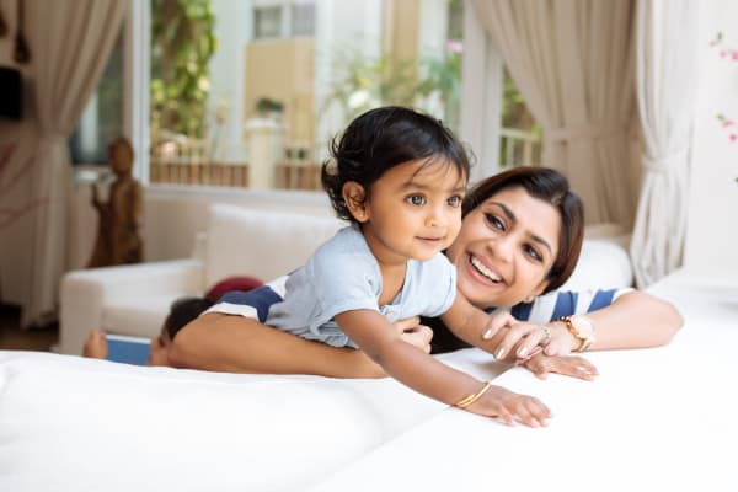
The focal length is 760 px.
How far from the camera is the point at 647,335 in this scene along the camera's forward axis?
129 centimetres

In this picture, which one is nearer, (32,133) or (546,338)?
(546,338)

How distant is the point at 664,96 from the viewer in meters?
2.65

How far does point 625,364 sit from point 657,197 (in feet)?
5.51

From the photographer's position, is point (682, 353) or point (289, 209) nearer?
point (682, 353)

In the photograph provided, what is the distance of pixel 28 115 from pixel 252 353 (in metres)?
4.75

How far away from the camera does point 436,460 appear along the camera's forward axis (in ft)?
2.23

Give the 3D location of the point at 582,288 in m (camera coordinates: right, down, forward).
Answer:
(0.54, 0.11, 1.95)

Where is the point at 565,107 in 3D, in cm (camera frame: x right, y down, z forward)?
(83, -59, 324)

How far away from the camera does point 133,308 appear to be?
3.36 m

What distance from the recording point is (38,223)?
5.06 m

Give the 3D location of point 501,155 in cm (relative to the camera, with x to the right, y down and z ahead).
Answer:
(65, -44, 374)

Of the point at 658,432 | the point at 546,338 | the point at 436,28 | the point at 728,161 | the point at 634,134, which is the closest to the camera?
the point at 658,432

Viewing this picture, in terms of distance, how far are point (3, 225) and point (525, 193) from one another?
497 cm

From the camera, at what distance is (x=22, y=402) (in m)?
0.71

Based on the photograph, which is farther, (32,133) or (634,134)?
(32,133)

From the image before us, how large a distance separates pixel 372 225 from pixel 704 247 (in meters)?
1.82

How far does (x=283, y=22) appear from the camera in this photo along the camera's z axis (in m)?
4.52

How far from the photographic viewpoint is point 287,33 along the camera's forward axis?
4.51 meters

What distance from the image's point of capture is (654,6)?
258 centimetres

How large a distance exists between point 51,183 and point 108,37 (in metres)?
1.01

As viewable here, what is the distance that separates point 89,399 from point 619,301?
3.25 ft

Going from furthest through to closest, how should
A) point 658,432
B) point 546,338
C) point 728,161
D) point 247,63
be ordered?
1. point 247,63
2. point 728,161
3. point 546,338
4. point 658,432
